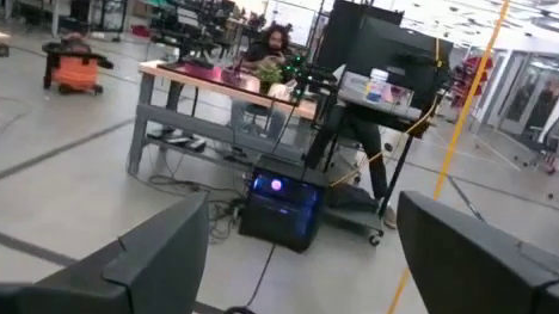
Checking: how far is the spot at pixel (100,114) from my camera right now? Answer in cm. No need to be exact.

365 centimetres

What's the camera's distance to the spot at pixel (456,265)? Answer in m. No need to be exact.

0.08 metres

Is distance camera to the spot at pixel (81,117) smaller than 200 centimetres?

no

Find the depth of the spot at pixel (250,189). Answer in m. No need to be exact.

2.41 metres

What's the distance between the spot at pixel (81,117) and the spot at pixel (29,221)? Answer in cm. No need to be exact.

170 centimetres

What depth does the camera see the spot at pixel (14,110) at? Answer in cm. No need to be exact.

319 centimetres

